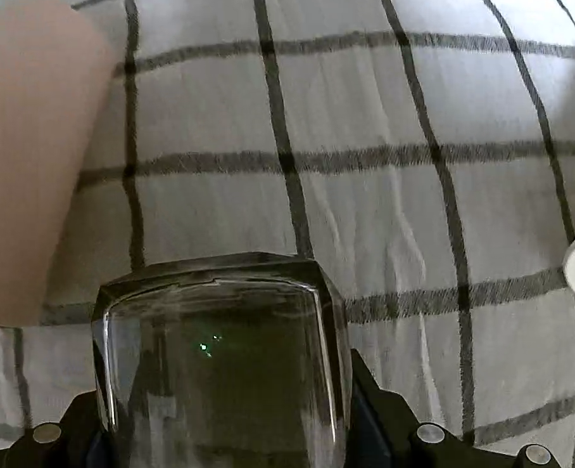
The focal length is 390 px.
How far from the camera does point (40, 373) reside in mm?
126

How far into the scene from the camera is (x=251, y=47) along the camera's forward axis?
14.8cm

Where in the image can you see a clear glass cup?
[225, 429]

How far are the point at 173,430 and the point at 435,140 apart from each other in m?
0.130

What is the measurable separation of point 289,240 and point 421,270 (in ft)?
0.156

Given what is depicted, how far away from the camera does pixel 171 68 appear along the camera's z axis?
0.484 feet

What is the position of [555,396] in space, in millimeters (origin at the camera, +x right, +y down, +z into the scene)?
(110, 61, 120)

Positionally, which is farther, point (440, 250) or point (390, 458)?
point (440, 250)

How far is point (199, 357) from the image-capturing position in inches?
3.00

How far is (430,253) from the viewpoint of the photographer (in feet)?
0.431

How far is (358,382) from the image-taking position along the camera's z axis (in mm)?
94

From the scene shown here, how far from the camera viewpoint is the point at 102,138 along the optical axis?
0.142 metres

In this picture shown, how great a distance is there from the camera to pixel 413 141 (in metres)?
0.139

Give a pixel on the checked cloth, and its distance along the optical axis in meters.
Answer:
(358, 87), 0.144 meters

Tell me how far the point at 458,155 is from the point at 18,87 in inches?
6.10

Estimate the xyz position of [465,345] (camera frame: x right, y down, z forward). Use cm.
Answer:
(6.5, 3.8, 12.5)
